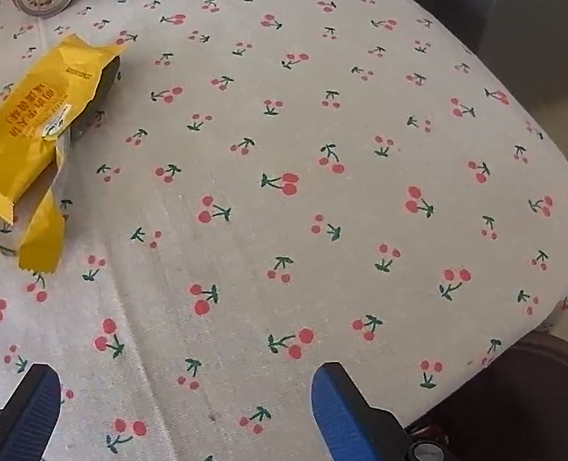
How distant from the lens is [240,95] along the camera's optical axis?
0.735ft

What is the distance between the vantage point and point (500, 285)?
0.18 meters

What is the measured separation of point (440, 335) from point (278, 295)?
0.07 meters

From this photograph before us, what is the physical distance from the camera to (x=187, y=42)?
9.64 inches

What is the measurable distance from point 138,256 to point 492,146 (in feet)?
0.64

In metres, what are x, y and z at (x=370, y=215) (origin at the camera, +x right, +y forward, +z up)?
(0.040, 0.193, 0.007)

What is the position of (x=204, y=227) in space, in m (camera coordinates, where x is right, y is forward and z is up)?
(-0.035, 0.189, 0.001)

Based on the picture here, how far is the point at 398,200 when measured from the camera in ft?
0.65

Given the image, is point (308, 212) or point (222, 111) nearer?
point (308, 212)

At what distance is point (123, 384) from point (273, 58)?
7.66 inches

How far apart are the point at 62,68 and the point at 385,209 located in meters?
0.20

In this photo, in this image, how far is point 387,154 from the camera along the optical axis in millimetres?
209

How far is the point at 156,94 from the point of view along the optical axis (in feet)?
0.74

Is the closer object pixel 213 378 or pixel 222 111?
pixel 213 378

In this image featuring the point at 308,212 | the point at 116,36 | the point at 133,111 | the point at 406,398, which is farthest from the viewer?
the point at 116,36

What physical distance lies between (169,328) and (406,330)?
0.325 feet

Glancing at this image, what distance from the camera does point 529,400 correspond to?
248 mm

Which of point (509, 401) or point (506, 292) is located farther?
point (509, 401)

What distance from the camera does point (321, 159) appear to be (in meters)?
0.21

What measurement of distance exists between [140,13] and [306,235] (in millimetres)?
204

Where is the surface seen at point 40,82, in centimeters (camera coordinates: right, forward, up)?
(-13.7, 20.9, 9.1)

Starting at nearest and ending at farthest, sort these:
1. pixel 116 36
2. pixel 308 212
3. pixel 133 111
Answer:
pixel 308 212
pixel 133 111
pixel 116 36

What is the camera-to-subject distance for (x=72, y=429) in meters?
0.14
